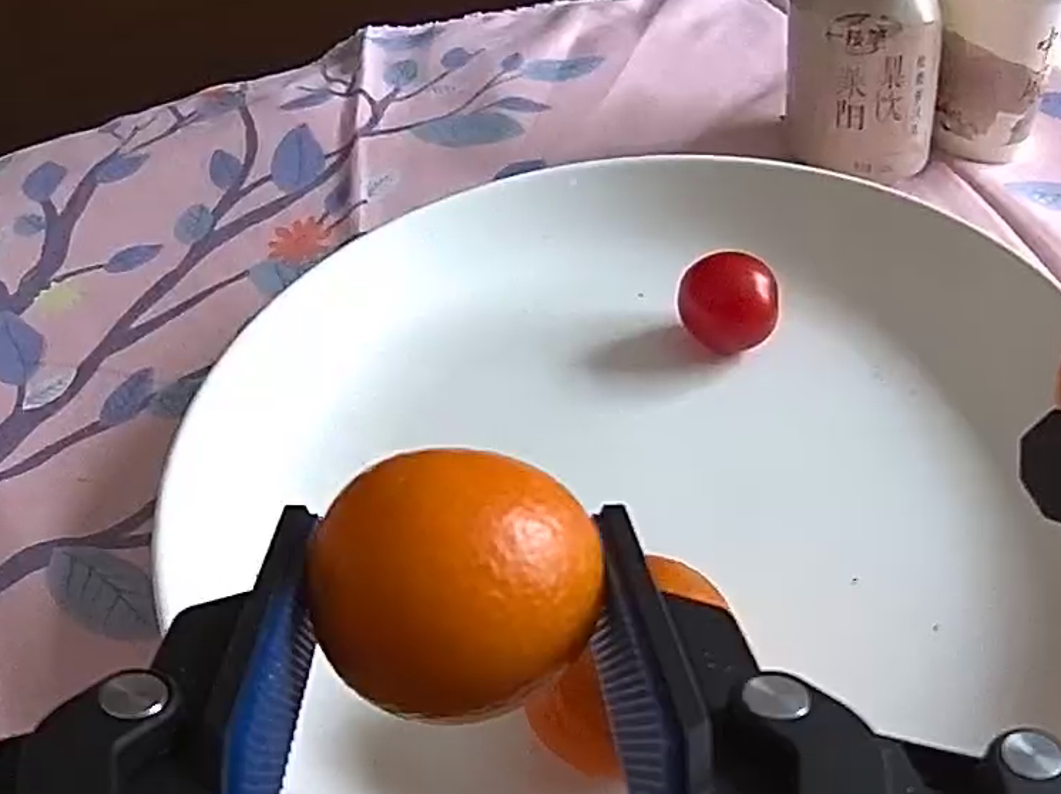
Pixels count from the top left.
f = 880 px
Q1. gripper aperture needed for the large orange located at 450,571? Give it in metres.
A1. About 0.035 m

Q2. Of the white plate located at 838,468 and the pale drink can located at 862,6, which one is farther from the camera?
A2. The pale drink can

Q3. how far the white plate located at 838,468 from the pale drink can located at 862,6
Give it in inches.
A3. About 7.0 in

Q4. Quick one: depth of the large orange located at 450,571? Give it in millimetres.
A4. About 95 mm

